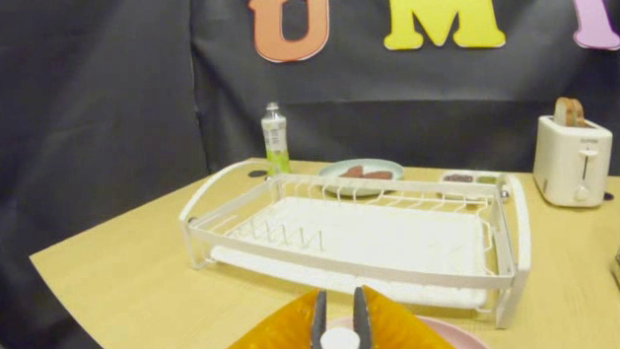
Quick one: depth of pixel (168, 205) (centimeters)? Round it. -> 67cm
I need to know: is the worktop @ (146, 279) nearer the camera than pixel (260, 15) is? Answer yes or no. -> yes
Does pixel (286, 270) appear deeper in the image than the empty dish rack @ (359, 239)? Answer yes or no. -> no
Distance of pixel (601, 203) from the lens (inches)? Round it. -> 17in
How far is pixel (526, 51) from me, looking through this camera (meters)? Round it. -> 0.64m
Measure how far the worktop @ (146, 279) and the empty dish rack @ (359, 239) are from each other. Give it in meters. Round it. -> 0.31m
